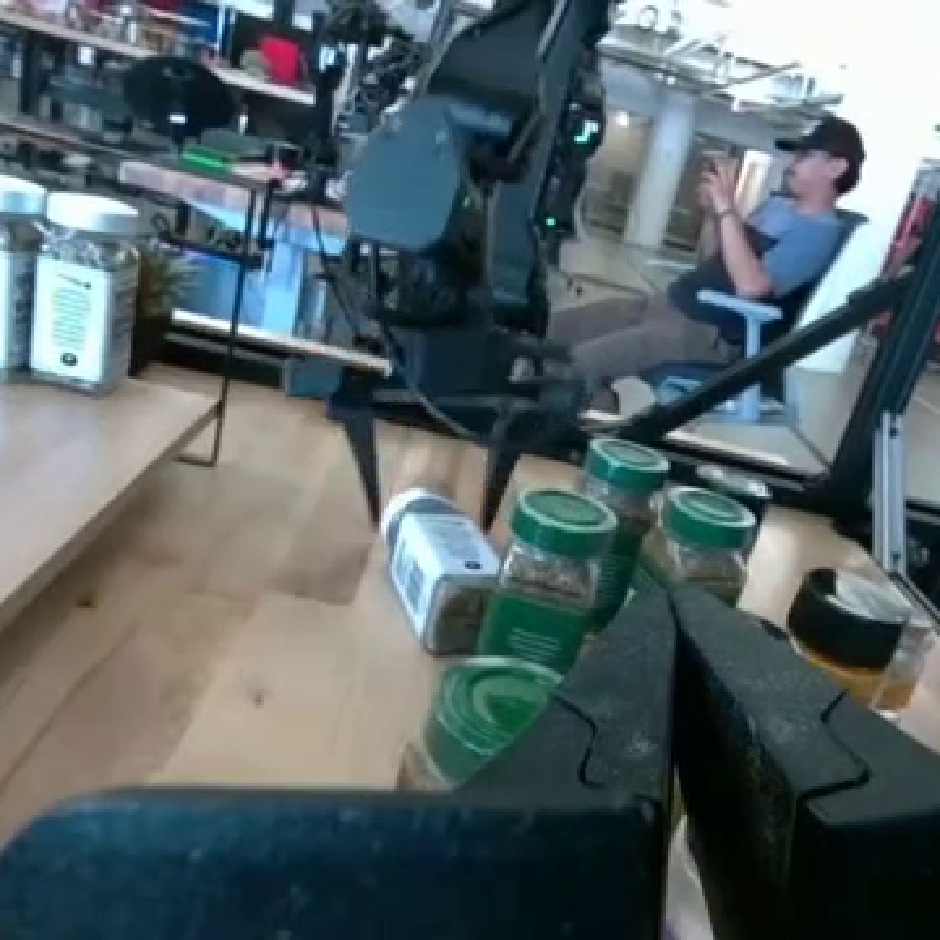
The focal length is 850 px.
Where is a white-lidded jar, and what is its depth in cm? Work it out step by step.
Position in the image: (92, 257)
Endpoints: (75, 387), (97, 195)
Size in pixels = sqrt((97 - 75)^2 + (387 - 195)^2) = 193 px
Real size ≈ 11.1 cm
Distance from the camera = focal length * real size / size in pixels = 850 * 11.1 / 193 = 48.9 cm
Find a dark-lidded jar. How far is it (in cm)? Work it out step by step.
Position in the image: (539, 614)
Endpoints: (501, 566), (597, 592)
Size in pixels = sqrt((597 - 501)^2 + (592 - 566)^2) = 99 px
Real size ≈ 4.2 cm
Distance from the camera = focal length * real size / size in pixels = 850 * 4.2 / 99 = 36.1 cm
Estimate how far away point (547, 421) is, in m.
0.514
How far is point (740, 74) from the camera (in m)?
3.935
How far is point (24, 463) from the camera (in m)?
0.402
